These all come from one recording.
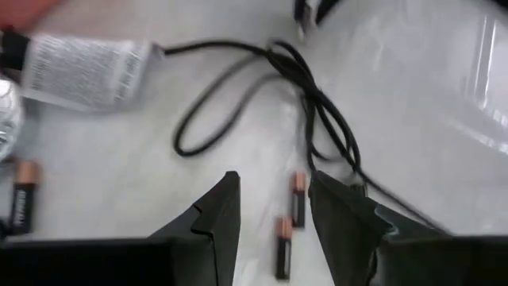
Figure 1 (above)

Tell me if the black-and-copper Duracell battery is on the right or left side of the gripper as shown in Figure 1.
left
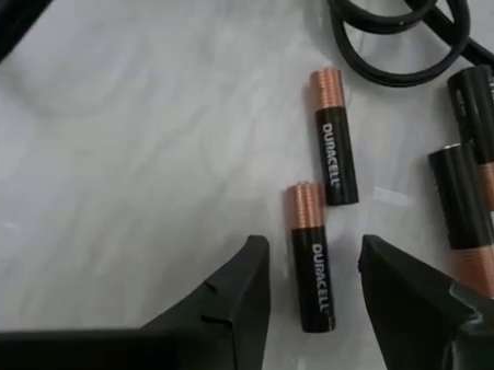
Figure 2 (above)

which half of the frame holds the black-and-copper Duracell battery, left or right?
right
